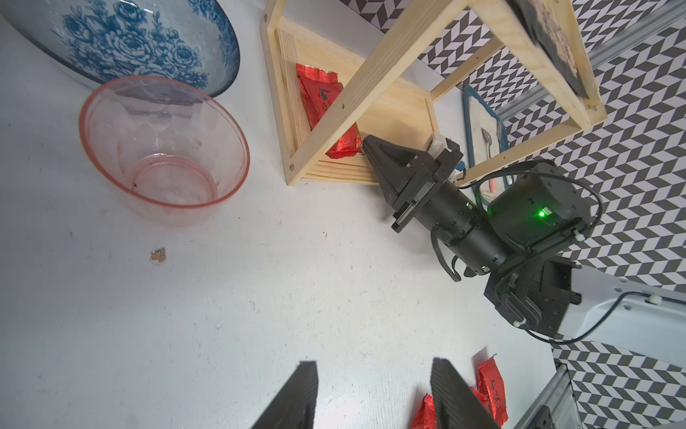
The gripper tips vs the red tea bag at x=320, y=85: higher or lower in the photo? Lower.
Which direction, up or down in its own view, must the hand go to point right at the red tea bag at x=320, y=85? up
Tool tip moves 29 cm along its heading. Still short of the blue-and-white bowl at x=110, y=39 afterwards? No.
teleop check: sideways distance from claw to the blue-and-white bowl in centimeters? left 19
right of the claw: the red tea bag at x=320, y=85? No.
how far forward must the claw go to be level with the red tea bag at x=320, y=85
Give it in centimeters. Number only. 25
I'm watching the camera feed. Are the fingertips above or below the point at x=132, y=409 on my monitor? Above.
